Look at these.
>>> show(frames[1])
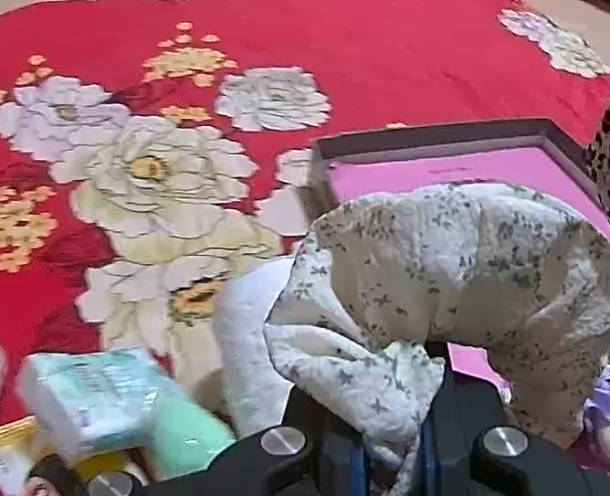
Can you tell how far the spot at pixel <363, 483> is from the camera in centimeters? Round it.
It's 8cm away.
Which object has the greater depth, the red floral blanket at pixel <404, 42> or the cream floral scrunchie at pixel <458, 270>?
the red floral blanket
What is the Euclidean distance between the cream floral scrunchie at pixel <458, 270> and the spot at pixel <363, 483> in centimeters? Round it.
approx 4cm
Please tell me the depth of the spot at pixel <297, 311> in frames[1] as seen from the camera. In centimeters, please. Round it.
It's roughly 10cm from the lens.
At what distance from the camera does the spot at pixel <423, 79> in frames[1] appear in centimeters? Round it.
It's roughly 57cm from the lens.
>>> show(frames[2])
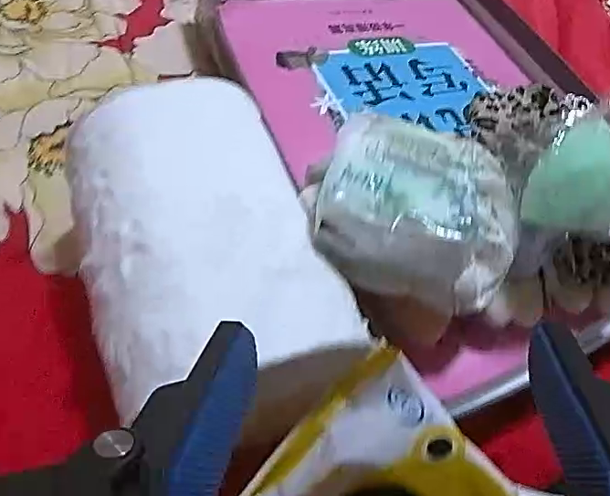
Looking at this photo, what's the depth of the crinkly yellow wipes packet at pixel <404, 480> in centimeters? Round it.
It's about 18cm away.
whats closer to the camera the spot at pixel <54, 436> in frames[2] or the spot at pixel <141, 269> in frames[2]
I'd say the spot at pixel <141, 269> in frames[2].
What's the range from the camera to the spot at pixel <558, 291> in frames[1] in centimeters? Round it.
I'd say 10cm.
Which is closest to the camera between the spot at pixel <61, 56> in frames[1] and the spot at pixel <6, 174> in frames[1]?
The spot at pixel <6, 174> in frames[1] is closer.
